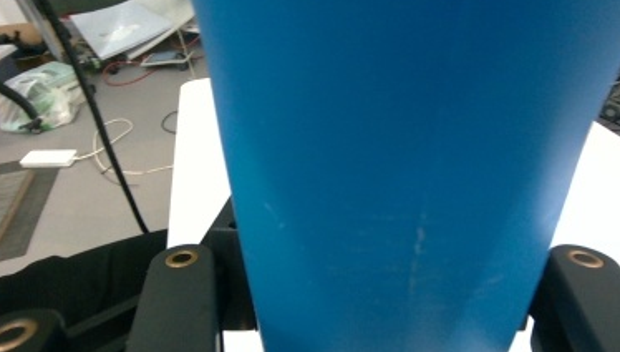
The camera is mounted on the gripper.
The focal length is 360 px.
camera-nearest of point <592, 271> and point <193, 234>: point <592, 271>
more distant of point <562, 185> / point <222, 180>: point <222, 180>
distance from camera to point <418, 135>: 0.041 m
